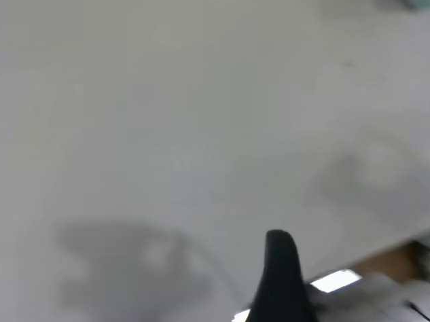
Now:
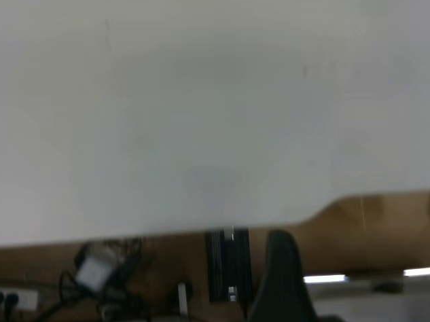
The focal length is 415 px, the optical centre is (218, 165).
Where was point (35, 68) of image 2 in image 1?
out of view
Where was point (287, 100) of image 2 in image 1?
[177, 229]
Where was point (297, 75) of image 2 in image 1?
[181, 205]
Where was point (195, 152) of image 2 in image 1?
[105, 299]
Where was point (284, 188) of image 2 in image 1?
[192, 307]
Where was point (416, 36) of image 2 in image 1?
[268, 148]
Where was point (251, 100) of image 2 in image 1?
[146, 237]
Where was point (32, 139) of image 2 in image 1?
out of view
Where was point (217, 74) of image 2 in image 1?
[109, 221]
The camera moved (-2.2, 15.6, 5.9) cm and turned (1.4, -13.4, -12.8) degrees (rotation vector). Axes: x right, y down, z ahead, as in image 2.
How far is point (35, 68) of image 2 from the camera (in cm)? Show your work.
Same point in image 1: out of view, so can't triangulate
Depth by eye ≈ 43.7 cm
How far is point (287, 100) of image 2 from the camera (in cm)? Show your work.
Same point in image 1: (177, 229)
Lens distortion: small
Without the rotation = (177, 229) rotated by (-1.4, 13.4, 12.8) degrees = (259, 240)
Parallax in y = 240 - 100 = 140 px
Pixels from centre = 240 - 165 = 75 px
Depth = (focal length × move down - pixels from centre × move ahead) / parallax = (415 × 15.6 - 75 × 5.9) / 140 = (6474 - 442.5) / 140 = 6031.5 / 140 = 43.1 cm
